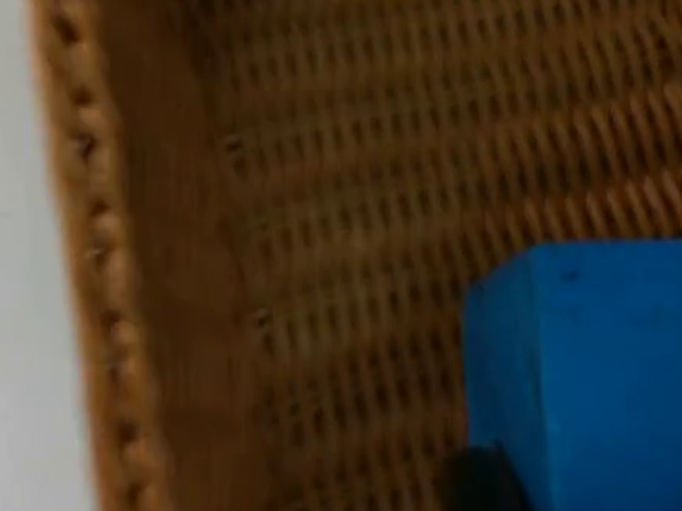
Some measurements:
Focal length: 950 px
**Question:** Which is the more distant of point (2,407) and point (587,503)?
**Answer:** Point (2,407).

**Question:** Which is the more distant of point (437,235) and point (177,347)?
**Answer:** Point (437,235).

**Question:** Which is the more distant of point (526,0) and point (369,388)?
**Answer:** Point (526,0).

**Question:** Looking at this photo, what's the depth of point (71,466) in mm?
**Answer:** 237 mm.

